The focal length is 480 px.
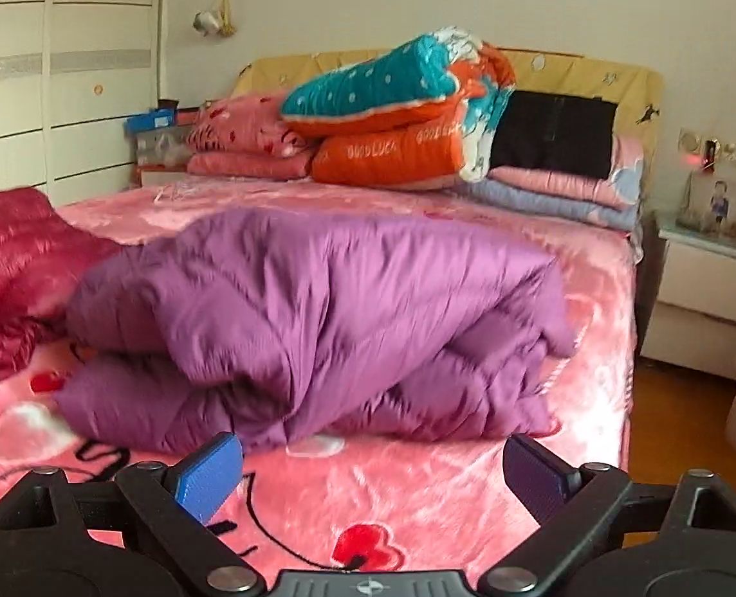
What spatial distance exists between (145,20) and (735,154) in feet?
10.104

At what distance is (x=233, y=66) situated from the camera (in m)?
2.594

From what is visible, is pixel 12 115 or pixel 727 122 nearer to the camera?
pixel 727 122

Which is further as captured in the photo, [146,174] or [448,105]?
[146,174]

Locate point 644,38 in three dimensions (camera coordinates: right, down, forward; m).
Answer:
(1.006, -0.997, 1.373)

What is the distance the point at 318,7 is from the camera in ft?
7.098

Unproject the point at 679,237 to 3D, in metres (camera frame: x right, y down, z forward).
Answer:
(0.954, -0.209, 1.247)

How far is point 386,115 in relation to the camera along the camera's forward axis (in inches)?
58.66

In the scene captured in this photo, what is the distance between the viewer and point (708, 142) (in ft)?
4.453

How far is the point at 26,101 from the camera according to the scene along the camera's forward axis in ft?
6.310

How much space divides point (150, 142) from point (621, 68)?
2401mm

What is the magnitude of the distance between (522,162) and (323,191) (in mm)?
673

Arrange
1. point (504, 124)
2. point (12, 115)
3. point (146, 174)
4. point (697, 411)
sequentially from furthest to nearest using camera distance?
point (146, 174) > point (12, 115) > point (504, 124) > point (697, 411)

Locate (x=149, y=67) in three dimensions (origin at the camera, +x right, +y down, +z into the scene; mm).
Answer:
(-1318, -1418, 2438)

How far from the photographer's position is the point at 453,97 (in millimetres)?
1402

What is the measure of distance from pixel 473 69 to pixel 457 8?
587 mm

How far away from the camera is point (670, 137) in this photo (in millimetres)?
1445

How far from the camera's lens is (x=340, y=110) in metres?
1.618

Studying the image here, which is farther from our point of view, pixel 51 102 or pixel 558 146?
pixel 51 102

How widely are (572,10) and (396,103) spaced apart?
34.11 inches

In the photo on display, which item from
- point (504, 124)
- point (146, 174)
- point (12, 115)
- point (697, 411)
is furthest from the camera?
point (146, 174)

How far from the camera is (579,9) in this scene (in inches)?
58.50

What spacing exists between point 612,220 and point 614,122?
450mm
